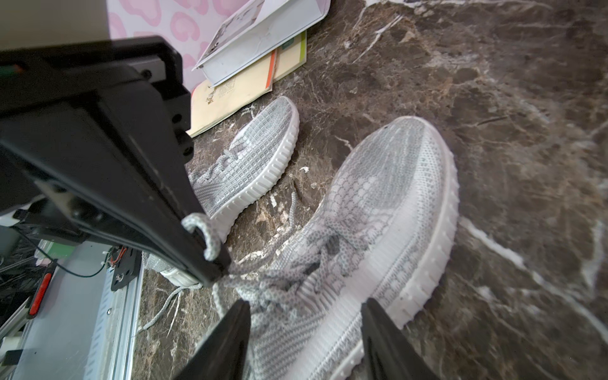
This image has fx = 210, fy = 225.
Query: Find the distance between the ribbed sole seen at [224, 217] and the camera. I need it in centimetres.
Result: 24.8 cm.
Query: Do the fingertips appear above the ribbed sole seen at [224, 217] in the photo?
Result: No.
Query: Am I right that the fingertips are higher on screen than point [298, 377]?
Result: Yes.
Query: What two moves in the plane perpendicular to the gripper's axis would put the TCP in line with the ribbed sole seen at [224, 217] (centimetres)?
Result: Left 9.1 cm, then down 4.9 cm.
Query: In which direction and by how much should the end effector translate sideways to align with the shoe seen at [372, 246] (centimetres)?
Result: Right 4.3 cm.
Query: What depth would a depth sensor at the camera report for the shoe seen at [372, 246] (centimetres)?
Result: 13.2 cm.
